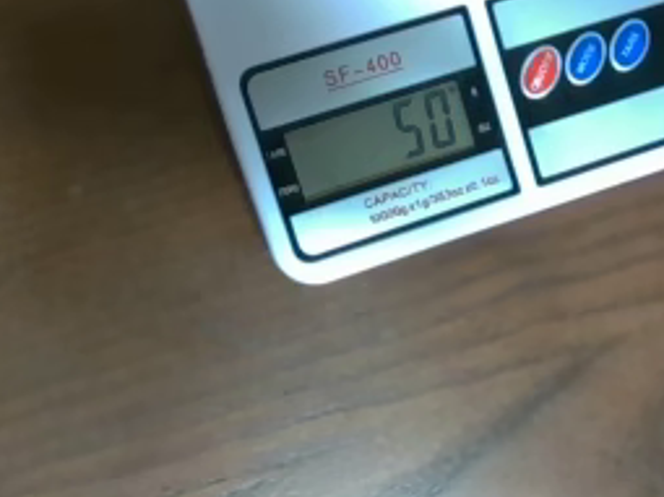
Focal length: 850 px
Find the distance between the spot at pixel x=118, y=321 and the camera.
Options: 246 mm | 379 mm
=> 246 mm
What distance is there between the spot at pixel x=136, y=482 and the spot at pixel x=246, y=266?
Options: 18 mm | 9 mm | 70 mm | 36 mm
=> 70 mm
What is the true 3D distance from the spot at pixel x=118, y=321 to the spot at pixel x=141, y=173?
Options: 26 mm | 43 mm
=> 43 mm
